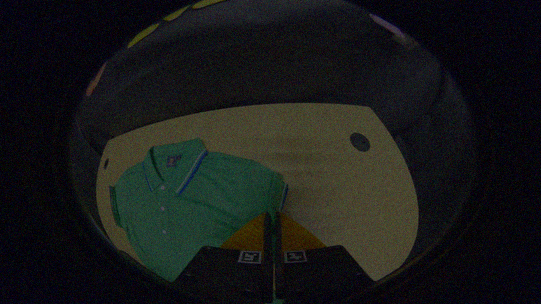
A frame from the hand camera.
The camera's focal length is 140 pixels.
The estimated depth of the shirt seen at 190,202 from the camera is 188mm.
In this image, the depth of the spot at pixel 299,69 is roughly 236mm.
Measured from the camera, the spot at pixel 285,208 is 192mm away.
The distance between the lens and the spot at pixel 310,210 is 188mm.
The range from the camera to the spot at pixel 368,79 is 236mm.
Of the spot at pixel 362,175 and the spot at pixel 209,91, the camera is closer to the spot at pixel 362,175.
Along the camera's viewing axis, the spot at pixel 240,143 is 259mm out.
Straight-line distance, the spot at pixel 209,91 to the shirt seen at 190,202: 274mm.
